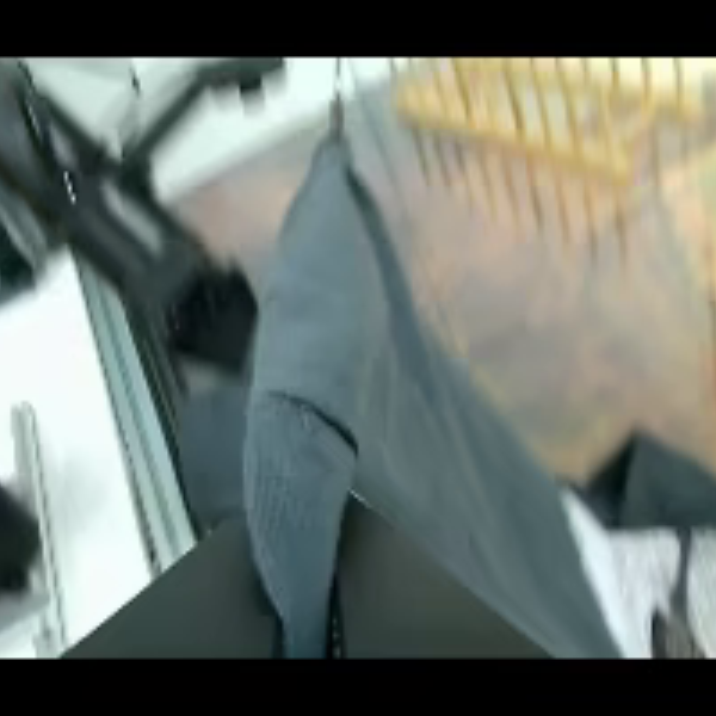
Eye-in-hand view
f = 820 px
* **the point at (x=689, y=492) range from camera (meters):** 0.539
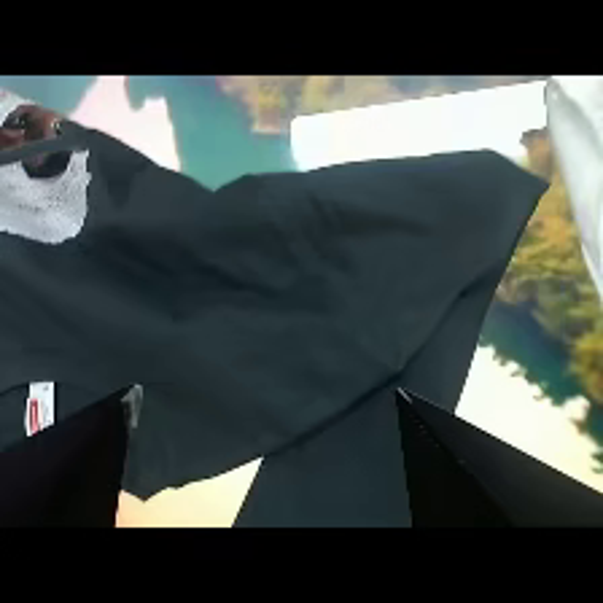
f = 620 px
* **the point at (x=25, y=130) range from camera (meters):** 0.447
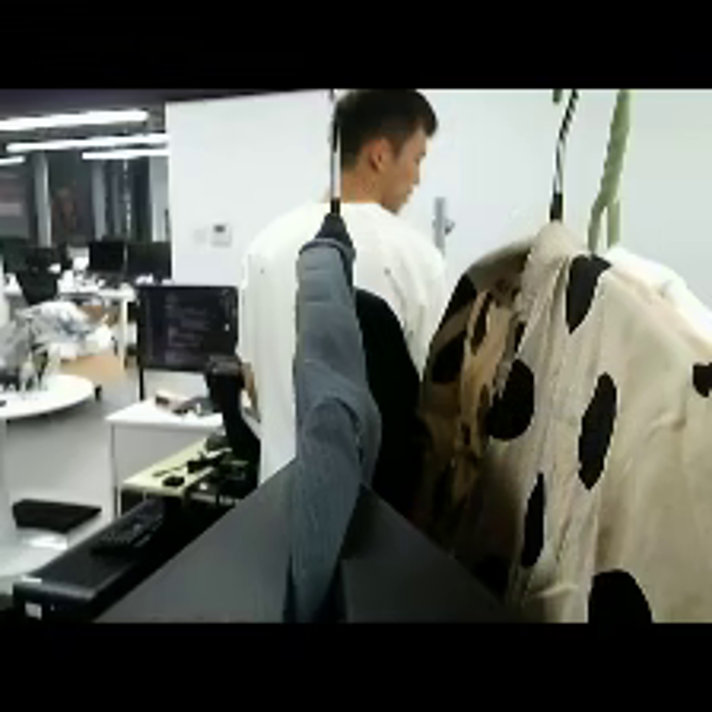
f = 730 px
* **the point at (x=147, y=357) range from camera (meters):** 2.440
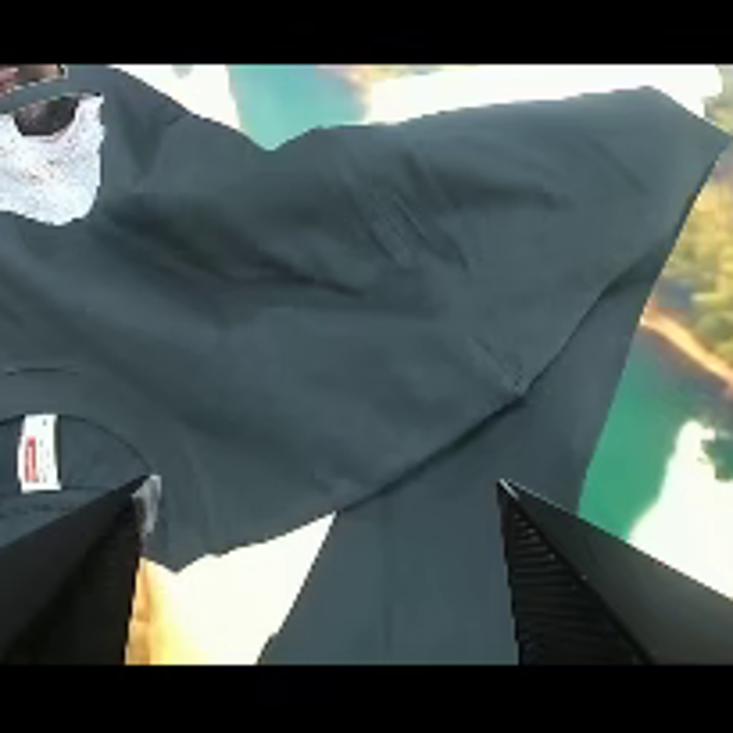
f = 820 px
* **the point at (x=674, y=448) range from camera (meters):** 0.362
